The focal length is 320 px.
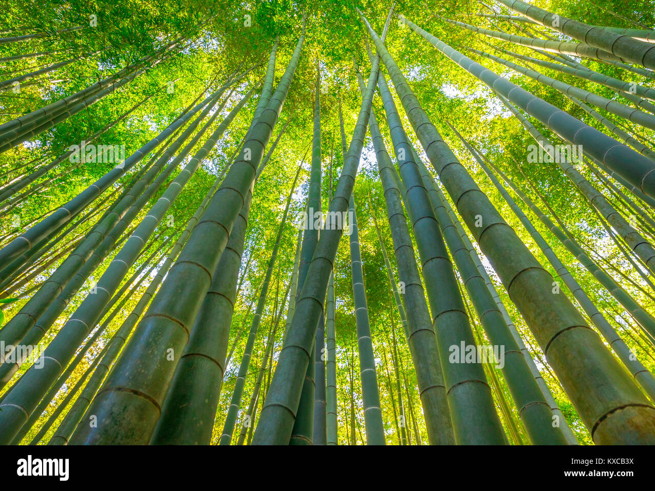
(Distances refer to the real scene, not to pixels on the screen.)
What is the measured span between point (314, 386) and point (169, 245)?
23.2 ft

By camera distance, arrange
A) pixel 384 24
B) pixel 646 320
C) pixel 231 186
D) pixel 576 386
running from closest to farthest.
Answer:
pixel 576 386, pixel 231 186, pixel 646 320, pixel 384 24

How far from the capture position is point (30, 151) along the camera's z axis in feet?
23.6

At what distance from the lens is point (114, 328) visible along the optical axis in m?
8.12

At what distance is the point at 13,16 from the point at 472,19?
882cm

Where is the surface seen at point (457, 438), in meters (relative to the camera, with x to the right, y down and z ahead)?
(0.63, 0.94, 1.58)

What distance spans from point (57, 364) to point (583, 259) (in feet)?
20.7

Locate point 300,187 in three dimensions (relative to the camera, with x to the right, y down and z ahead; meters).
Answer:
(-0.75, -1.61, 8.96)

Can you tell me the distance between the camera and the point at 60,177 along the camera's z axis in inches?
268

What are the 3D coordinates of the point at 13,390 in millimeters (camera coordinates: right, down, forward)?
(-2560, 1182, 2624)

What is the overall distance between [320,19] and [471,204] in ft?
20.5

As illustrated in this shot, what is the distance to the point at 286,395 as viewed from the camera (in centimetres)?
165

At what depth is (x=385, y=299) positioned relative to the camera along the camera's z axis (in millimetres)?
8002

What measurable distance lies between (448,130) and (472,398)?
791 centimetres

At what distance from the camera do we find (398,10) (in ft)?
21.1

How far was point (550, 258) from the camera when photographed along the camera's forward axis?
477cm

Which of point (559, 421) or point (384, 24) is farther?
point (384, 24)

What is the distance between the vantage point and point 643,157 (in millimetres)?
1864

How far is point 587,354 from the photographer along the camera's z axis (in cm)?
115

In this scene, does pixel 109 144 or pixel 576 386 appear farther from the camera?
pixel 109 144

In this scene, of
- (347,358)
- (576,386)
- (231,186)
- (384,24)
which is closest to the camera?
(576,386)

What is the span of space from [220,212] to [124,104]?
7584 mm
